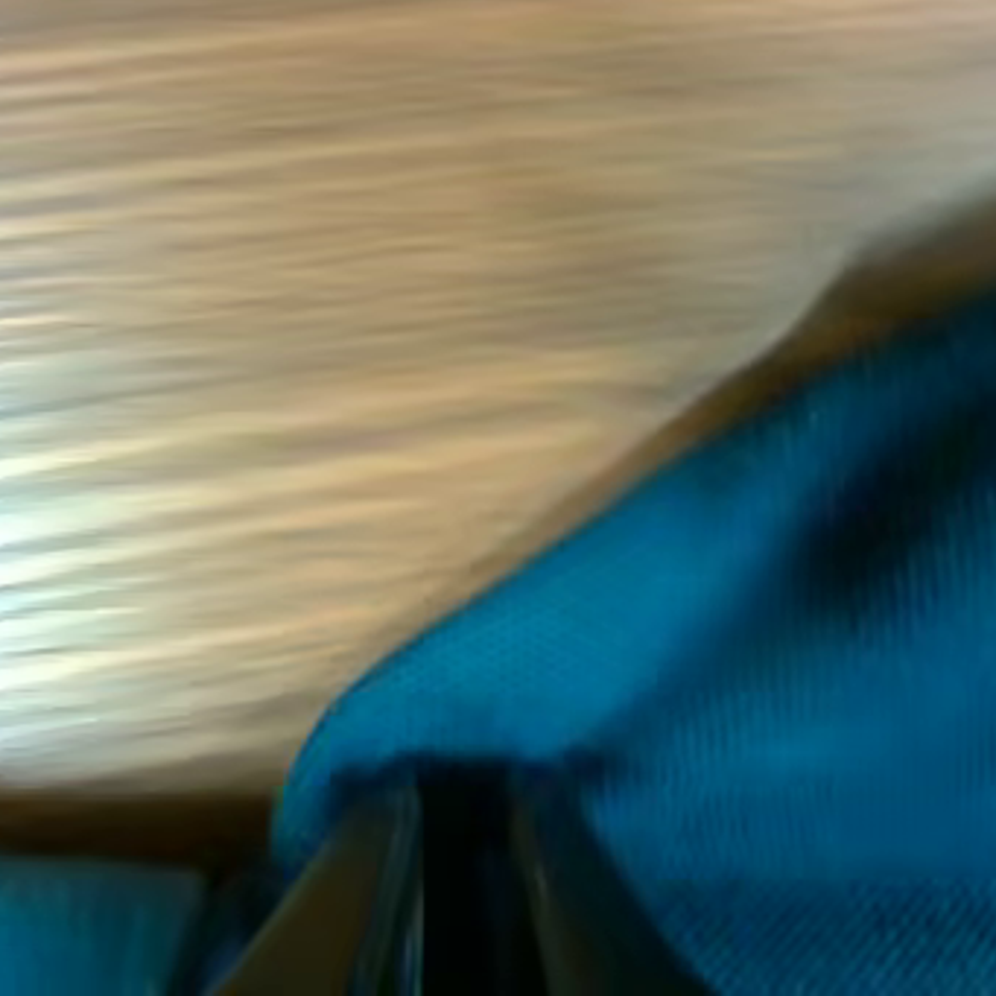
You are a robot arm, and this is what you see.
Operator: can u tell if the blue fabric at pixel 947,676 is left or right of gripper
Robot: right
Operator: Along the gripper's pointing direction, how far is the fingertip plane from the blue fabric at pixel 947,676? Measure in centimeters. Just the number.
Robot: 1.4
